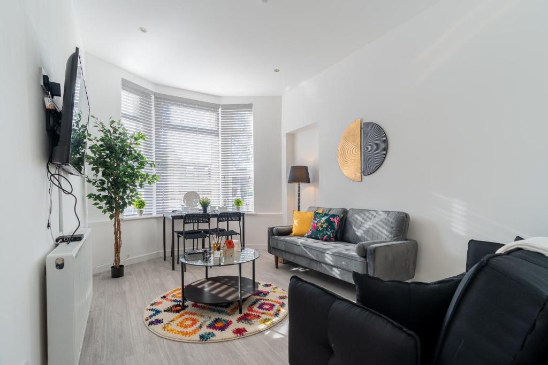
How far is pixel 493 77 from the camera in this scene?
2.56 meters

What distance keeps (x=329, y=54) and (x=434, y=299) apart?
149 inches

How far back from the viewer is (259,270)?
13.8ft

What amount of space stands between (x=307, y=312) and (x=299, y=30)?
3303 millimetres

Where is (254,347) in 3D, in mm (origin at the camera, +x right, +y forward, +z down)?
(-145, 2176, 1231)

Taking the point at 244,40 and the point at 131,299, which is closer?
the point at 131,299

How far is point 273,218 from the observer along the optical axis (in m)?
5.78

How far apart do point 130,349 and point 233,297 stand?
0.91 metres

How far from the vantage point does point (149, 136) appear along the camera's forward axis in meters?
5.07

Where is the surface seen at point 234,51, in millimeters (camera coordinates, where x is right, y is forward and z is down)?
(-542, 3975, -1784)

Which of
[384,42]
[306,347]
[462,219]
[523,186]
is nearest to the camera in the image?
[306,347]

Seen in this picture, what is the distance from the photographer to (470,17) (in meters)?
2.73

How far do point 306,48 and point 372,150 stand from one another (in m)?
1.63

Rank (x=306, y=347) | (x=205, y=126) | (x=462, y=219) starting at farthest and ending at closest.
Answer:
(x=205, y=126) > (x=462, y=219) > (x=306, y=347)

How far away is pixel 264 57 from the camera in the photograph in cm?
417

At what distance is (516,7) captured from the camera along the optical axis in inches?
94.8

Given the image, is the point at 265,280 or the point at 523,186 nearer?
the point at 523,186

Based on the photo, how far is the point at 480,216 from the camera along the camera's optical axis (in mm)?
2643

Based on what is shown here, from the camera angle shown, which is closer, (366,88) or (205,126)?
(366,88)

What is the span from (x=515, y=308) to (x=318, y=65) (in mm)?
4299

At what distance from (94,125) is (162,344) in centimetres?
313

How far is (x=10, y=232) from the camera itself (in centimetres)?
113

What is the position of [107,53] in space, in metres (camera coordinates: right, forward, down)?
(-2.27, 3.99, -1.77)
